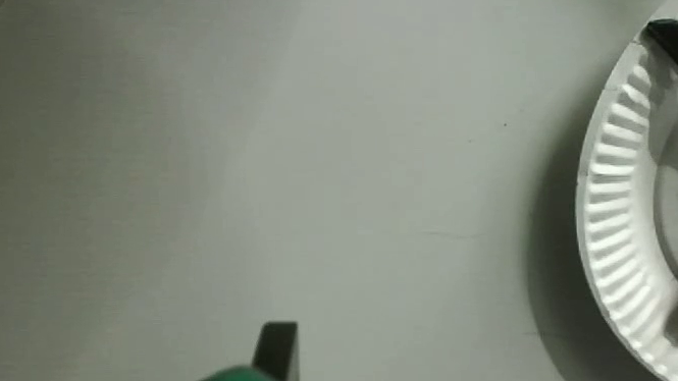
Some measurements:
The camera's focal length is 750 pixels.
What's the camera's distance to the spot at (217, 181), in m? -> About 0.35 m.
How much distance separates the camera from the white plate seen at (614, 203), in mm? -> About 347 mm.
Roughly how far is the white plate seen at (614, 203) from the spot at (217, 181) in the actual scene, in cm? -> About 19 cm.
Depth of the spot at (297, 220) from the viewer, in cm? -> About 36 cm.
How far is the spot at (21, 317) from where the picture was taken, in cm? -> About 37 cm.
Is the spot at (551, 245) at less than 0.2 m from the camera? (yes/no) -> No.
